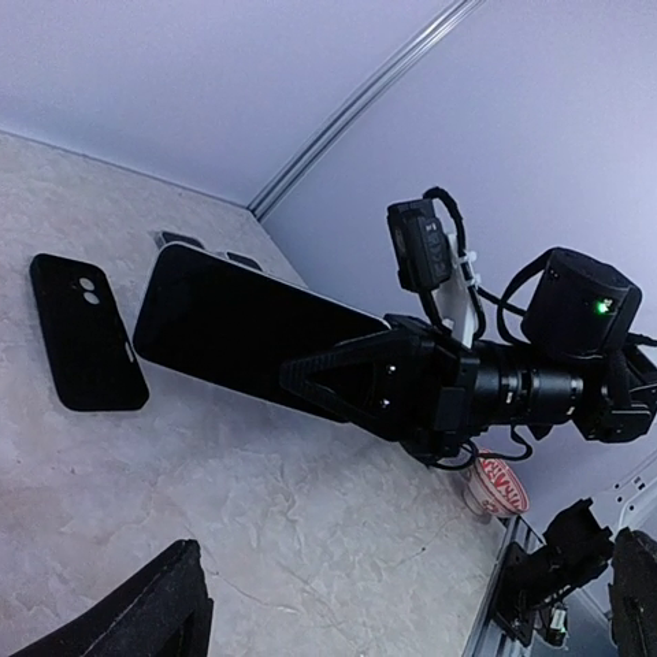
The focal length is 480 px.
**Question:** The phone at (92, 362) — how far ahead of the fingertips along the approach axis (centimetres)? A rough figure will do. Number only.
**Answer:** 21

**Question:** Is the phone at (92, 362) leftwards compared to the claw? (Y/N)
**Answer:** Y

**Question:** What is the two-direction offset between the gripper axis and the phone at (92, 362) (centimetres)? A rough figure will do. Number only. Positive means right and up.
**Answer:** (-23, -7)

